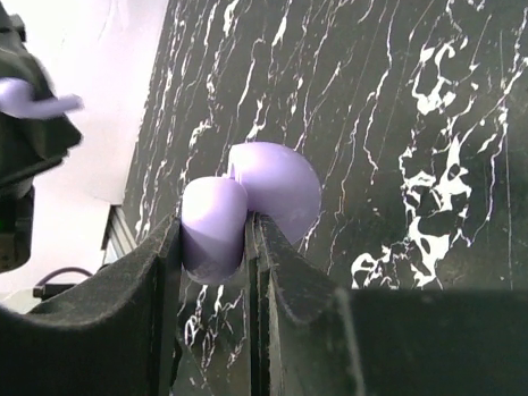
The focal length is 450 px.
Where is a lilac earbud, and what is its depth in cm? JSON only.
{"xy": [10, 93], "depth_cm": 16.2}
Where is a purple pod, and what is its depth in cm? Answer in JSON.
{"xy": [212, 201], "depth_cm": 13.0}
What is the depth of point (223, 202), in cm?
13.0
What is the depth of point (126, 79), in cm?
76.9
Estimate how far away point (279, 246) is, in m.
0.11
